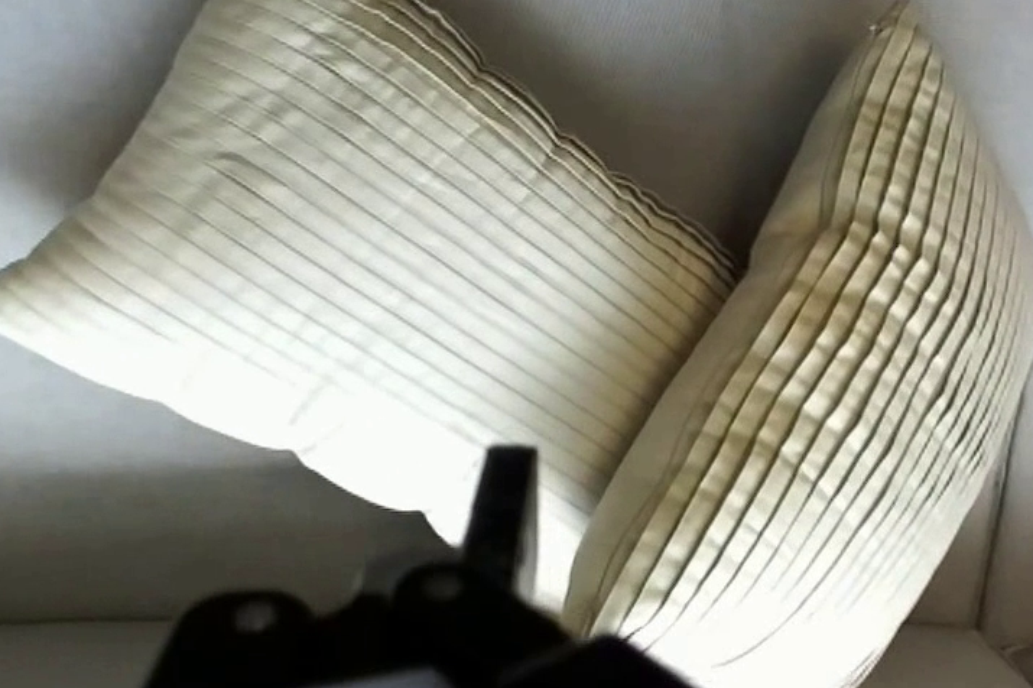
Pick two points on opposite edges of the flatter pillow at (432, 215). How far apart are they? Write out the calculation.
Real size ≈ 24.5 cm
Endpoints: (262, 444), (524, 93)
Size in pixels = √((524 − 262)² + (444 − 93)²) = 438 px
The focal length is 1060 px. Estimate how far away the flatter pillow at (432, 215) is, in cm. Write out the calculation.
Depth = focal length × real size / size in pixels = 1060 × 24.5 / 438 = 59.3 cm
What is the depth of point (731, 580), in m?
0.55
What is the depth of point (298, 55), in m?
0.55
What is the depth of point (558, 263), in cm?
59.4
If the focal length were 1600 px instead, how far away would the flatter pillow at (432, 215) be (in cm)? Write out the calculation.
Depth = focal length × real size / size in pixels = 1600 × 24.5 / 438 = 89.5 cm
